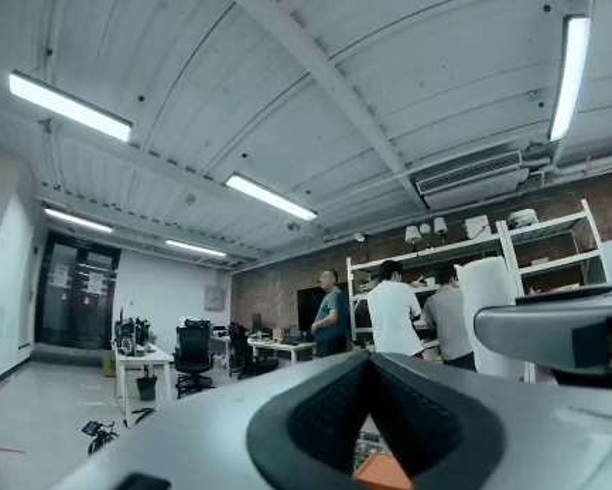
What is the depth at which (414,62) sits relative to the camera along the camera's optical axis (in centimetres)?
109.8

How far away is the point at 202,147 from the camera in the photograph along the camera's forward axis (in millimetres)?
2098

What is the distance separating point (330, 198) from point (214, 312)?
429.4 cm

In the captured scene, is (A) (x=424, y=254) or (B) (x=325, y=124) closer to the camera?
(B) (x=325, y=124)

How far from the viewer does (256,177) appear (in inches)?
101.94

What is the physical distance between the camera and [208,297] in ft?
17.437

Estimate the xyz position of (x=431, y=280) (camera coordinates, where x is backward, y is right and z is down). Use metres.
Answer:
(-2.046, 1.369, 0.401)

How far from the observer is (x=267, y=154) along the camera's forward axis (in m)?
2.210

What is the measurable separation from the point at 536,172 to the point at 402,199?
1.833 meters

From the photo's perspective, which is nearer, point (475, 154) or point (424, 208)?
point (475, 154)

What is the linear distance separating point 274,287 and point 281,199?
9.074 feet

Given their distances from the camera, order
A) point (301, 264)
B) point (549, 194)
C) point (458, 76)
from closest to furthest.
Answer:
point (458, 76), point (549, 194), point (301, 264)

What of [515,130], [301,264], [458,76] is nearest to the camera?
[458,76]

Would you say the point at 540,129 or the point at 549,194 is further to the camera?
the point at 549,194

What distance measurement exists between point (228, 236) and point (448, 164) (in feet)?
13.336

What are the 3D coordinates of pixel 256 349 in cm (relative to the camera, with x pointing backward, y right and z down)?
(-396.7, -101.9, 200.4)

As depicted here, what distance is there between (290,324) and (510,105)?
15.184ft

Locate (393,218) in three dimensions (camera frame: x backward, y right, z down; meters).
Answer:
(-3.072, 1.340, -0.426)

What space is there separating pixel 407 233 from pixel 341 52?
6.427 feet

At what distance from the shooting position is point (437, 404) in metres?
0.057

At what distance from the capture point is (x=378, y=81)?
1.309 metres

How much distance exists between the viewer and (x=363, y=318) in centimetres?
275.4

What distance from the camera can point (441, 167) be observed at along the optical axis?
6.753ft
